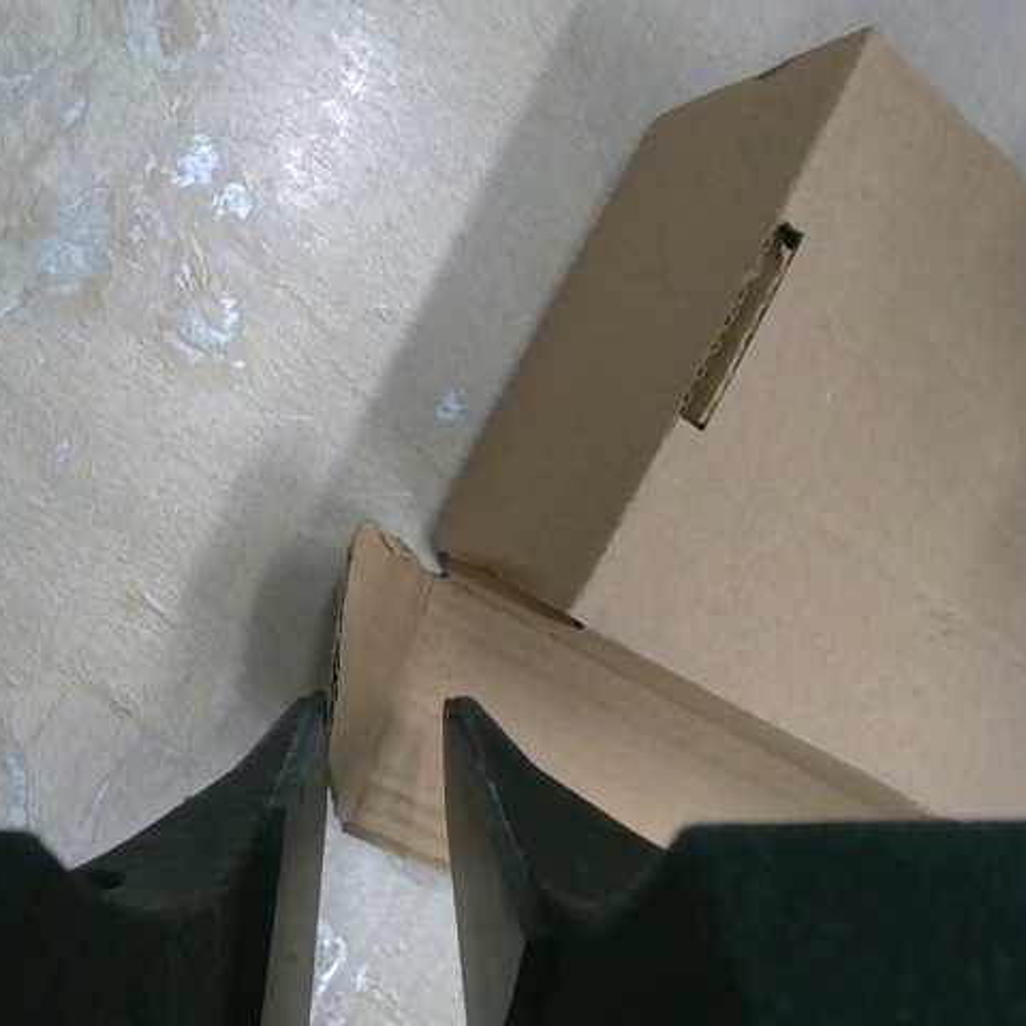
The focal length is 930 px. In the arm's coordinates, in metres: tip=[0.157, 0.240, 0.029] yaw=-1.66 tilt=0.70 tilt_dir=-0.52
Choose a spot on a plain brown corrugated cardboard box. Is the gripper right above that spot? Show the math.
Plain brown corrugated cardboard box: pixel (858, 539)
Spot straight below the gripper: (355, 655)
Gap right in the picture ≈ 0.063 m
Gap up in the picture ≈ 0.026 m
Picture right, in the arm's axes = (cos(yaw), sin(yaw)) = (cos(-1.66), sin(-1.66)) = (-0.089, -0.996)
Picture up, in the arm's axes = (-sin(yaw), cos(yaw)) = (0.996, -0.089)
Move = gap right × picture right + gap up × picture up = 0.063 × (-0.089, -0.996) + 0.026 × (0.996, -0.089) = (0.020, -0.065) m
Target = tip + move = (0.157, 0.240) + (0.020, -0.065) = (0.177, 0.175) m
Distance to move = √(0.020² + (-0.065)²) = 0.068 m
Lined up (within 0.02 m)? 0.068 ≥ 0.02, so no
